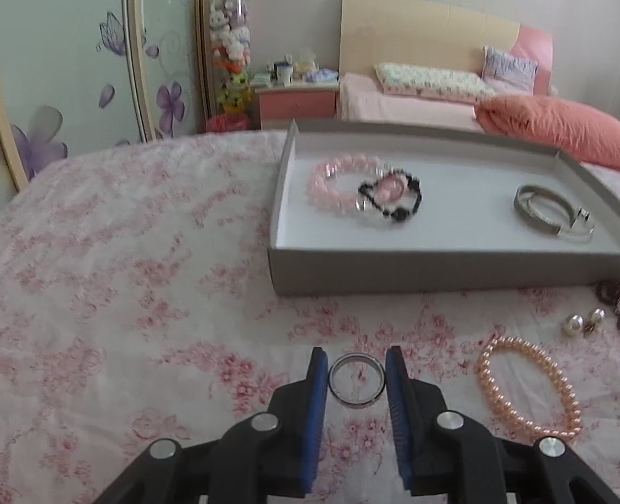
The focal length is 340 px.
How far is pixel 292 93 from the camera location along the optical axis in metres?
1.75

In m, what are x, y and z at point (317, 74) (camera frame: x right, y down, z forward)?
(0.014, -1.060, 1.822)

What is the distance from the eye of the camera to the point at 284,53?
1.90m

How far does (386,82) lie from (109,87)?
1.33 m

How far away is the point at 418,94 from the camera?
157.1 cm

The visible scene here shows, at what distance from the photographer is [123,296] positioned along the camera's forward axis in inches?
7.79

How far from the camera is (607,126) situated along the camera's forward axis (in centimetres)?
89.1

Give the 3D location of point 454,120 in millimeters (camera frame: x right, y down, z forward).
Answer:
(633, -613, 1351)

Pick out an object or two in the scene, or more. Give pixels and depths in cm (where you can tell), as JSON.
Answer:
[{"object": "grey tray", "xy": [468, 269], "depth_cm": 17.7}, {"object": "pink pearl bracelet", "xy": [526, 392]}, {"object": "black bead bracelet", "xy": [394, 194]}, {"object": "pink bead bracelet", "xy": [336, 183]}, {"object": "silver ring", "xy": [356, 379]}]

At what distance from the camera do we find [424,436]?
0.220ft

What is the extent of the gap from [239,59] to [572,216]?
79.22 inches

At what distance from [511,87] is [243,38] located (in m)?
1.67

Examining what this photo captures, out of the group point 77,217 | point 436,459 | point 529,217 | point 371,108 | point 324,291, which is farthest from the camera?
point 371,108

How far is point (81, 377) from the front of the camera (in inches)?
5.96

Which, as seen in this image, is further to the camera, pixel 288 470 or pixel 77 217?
pixel 77 217

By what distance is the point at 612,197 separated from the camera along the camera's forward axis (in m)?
0.24

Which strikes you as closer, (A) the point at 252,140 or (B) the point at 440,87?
(A) the point at 252,140

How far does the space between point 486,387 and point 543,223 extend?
0.17 m
